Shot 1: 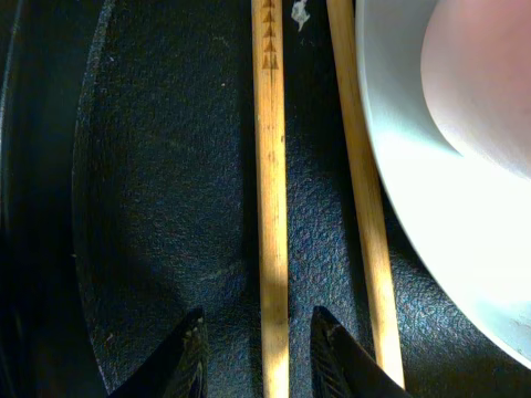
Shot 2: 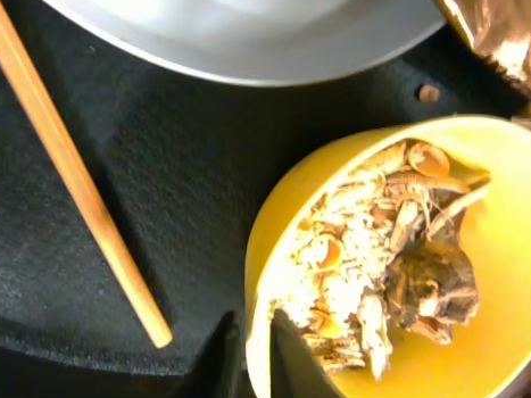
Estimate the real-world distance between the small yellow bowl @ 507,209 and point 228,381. roughly 122 mm
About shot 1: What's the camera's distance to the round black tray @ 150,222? roughly 102 mm
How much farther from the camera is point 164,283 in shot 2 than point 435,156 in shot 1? 48 mm
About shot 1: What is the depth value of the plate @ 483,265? roughly 100 mm
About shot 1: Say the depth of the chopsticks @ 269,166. roughly 97 mm
